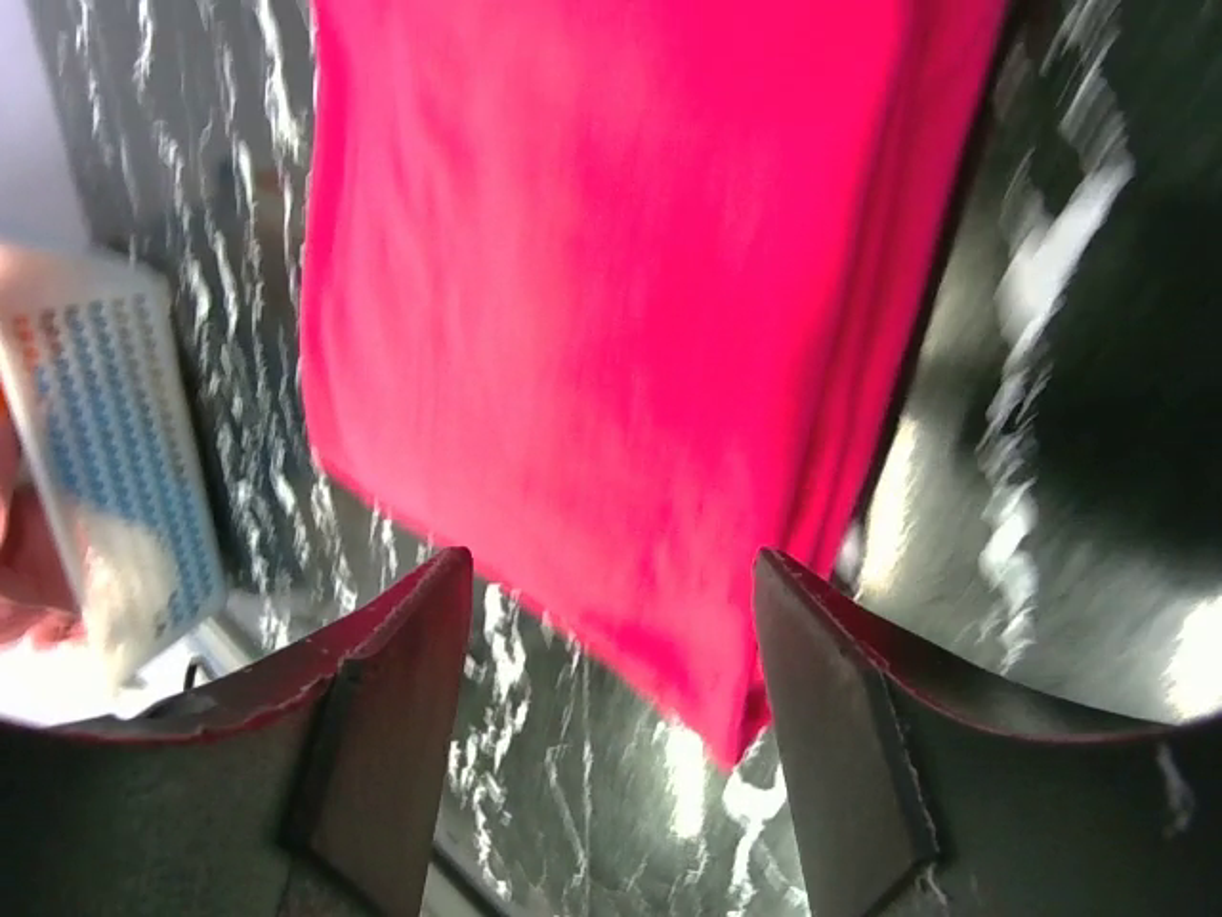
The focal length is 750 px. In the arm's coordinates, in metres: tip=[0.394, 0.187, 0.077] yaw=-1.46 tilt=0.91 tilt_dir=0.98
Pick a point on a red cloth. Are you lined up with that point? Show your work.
Red cloth: at (621, 237)
Going straight down, the gripper lands at: (738, 503)
Error right in the picture ≈ -0.033 m
Error up in the picture ≈ 0.060 m
Picture right, in the arm's axes = (cos(yaw), sin(yaw)) = (cos(-1.46), sin(-1.46)) = (0.111, -0.994)
Picture up, in the arm's axes = (-sin(yaw), cos(yaw)) = (0.994, 0.111)
Move = error right · picture right + error up · picture up = -0.033 · (0.111, -0.994) + 0.060 · (0.994, 0.111) = (0.056, 0.039) m
Target = tip + move = (0.394, 0.187) + (0.056, 0.039) = (0.450, 0.226) m
Distance to move = √(0.056² + 0.039²) = 0.068 m
Lined up (within 0.02 m)? 0.068 ≥ 0.02, so no
